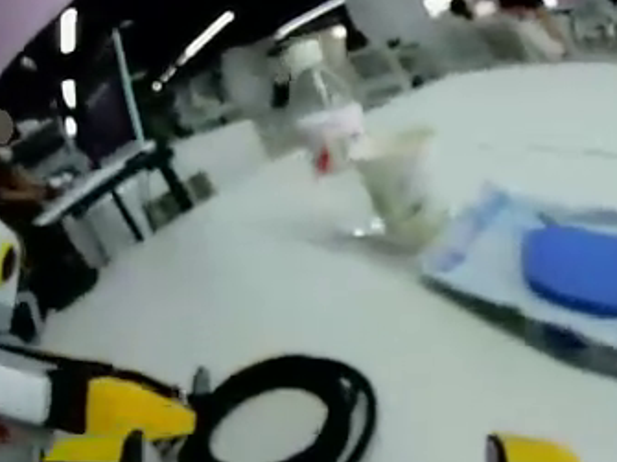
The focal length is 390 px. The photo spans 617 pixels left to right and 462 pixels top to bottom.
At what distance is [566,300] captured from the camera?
0.556 feet

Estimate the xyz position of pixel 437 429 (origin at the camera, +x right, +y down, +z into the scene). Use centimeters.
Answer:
(5.8, 8.8, 15.1)

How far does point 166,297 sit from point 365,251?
0.223 meters

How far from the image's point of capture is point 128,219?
164.3 centimetres

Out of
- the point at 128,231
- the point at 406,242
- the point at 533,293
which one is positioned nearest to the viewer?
the point at 533,293

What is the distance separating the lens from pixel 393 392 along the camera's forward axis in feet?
0.593

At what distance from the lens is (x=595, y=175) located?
11.11 inches

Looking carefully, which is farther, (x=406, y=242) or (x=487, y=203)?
(x=406, y=242)

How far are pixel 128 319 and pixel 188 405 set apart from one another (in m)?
0.237

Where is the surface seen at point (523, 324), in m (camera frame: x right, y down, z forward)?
(0.116, 0.048, 0.183)

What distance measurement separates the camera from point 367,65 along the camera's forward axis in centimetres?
323.2

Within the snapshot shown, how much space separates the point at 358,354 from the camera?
0.714ft

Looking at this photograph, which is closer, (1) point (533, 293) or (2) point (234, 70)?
(1) point (533, 293)

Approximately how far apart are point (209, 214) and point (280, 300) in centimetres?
37.3

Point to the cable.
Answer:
(280,442)

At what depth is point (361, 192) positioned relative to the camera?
0.448 meters

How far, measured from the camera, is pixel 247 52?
16.655ft

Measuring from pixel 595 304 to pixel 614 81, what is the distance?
2.076 ft
